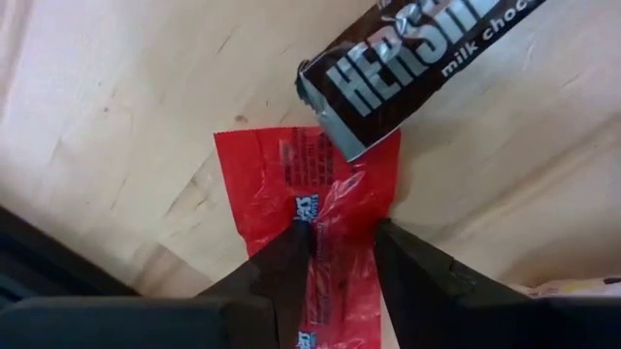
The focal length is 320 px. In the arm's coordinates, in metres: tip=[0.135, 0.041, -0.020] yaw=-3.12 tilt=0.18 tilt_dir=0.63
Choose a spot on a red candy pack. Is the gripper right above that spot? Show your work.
Red candy pack: pixel (292, 179)
Where the gripper would land: (342, 232)
Error right in the image ≈ -0.016 m
Error up in the image ≈ 0.022 m
Image right, in the arm's axes = (cos(yaw), sin(yaw)) = (cos(-3.12), sin(-3.12)) = (-1.000, -0.022)
Image up, in the arm's axes = (-sin(yaw), cos(yaw)) = (0.022, -1.000)
Move = error right × image right + error up × image up = -0.016 × (-1.000, -0.022) + 0.022 × (0.022, -1.000) = (0.016, -0.022) m
Target = tip + move = (0.135, 0.041) + (0.016, -0.022) = (0.151, 0.019) m
Distance to move = √(0.016² + (-0.022)²) = 0.027 m
Lined up (within 0.02 m)? 0.027 ≥ 0.02, so no
